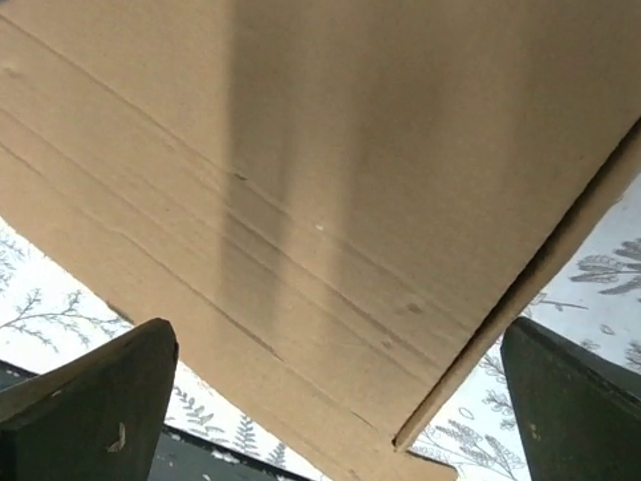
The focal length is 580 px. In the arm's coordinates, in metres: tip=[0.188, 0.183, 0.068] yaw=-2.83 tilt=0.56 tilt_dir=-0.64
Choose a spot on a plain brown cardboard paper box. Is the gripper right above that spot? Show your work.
Plain brown cardboard paper box: pixel (291, 125)
Where the gripper would land: (361, 295)
Error right in the image: about -0.022 m
Error up in the image: about 0.046 m
Image right, in the arm's axes = (cos(yaw), sin(yaw)) = (cos(-2.83), sin(-2.83)) = (-0.952, -0.307)
Image up, in the arm's axes = (-sin(yaw), cos(yaw)) = (0.307, -0.952)
Move = error right * image right + error up * image up = -0.022 * (-0.952, -0.307) + 0.046 * (0.307, -0.952) = (0.035, -0.037) m
Target = tip + move = (0.188, 0.183) + (0.035, -0.037) = (0.223, 0.146) m
Distance to move = sqrt(0.035^2 + (-0.037)^2) = 0.051 m
Lined up (within 0.02 m)? 0.051 >= 0.02, so no
